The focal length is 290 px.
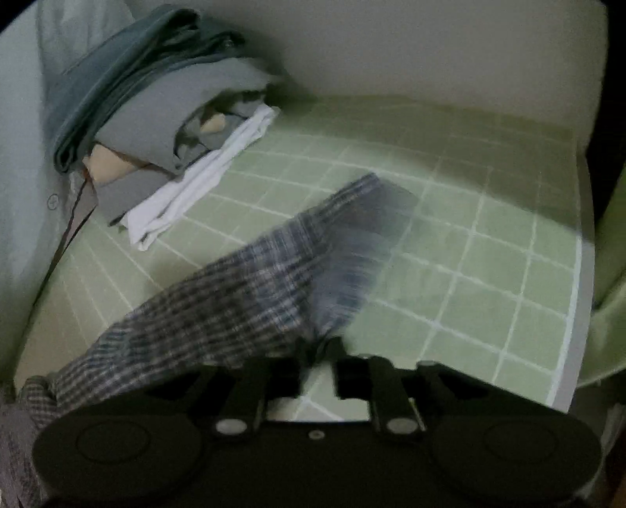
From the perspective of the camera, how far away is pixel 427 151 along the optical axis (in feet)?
0.761

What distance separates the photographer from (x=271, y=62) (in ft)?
1.054

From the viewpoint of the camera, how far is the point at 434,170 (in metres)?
0.217

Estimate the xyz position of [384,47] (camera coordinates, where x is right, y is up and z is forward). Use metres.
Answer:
(0.069, 0.235, 0.233)

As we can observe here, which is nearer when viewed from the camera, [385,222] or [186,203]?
[385,222]

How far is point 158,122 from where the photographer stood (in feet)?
0.703

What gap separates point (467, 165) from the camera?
0.209 metres

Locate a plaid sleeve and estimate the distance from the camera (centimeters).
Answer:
(254, 274), 20.6 centimeters

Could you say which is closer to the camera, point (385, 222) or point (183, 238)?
point (385, 222)

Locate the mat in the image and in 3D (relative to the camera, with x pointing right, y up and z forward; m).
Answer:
(489,274), at (0.106, -0.002, 0.159)

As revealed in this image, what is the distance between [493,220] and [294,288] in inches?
5.81

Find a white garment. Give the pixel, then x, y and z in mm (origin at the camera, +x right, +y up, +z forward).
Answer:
[204,184], at (-126, 96, 294)

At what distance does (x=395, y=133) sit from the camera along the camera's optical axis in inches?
10.19

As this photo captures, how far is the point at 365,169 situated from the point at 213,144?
0.166m

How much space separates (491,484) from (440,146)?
26.0 centimetres

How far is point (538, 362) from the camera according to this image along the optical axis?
0.401ft

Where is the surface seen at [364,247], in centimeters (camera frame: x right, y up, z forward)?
(3.1, 1.6, 19.6)

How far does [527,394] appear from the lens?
11.7cm

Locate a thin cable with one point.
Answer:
(76, 230)

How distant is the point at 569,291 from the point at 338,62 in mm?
326

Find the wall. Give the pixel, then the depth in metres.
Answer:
(391, 51), 0.234 metres
